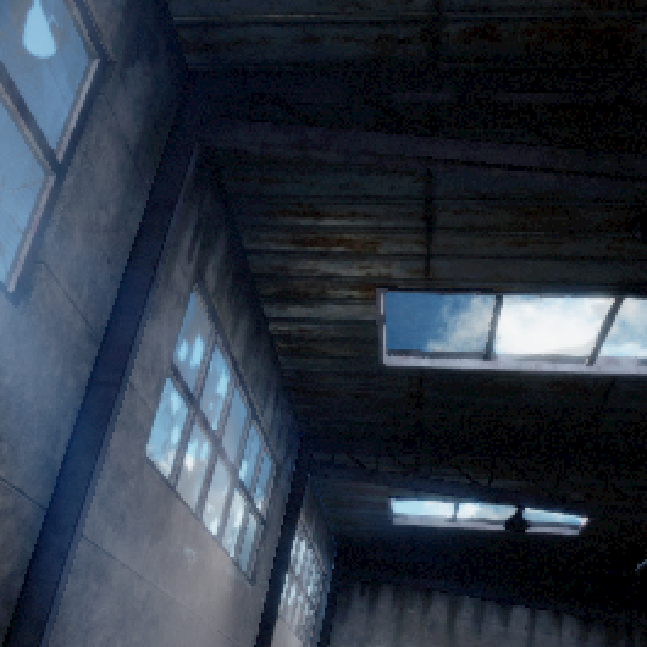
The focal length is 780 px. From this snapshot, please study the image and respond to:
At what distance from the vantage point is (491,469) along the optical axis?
13.5m

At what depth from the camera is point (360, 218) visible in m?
8.86

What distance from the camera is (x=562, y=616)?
19.6m

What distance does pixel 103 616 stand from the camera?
253 inches

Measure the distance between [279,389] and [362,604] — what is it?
10.7 metres

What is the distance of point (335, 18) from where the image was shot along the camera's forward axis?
22.4 feet

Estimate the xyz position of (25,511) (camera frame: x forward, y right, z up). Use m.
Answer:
(5.12, -2.01, -1.28)

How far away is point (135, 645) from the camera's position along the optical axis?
7.17 meters

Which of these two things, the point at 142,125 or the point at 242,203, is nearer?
the point at 142,125

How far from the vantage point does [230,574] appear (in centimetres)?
1033

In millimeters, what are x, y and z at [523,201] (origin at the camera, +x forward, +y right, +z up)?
(8376, 2037, 1160)

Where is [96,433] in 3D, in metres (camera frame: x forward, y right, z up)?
(5.70, -1.67, -0.83)

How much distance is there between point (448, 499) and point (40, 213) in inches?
508

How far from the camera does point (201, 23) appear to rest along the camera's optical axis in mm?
6986

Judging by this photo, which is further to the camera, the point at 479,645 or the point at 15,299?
the point at 479,645

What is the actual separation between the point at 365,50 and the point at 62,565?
4.77 meters

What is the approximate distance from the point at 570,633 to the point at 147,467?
53.0 ft

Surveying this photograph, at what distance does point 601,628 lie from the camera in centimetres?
1932

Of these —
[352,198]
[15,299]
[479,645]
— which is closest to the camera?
[15,299]

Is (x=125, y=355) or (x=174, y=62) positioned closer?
(x=125, y=355)

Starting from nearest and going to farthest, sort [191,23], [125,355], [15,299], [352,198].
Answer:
1. [15,299]
2. [125,355]
3. [191,23]
4. [352,198]

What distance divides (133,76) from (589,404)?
8514mm

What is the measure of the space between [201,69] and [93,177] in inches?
79.1
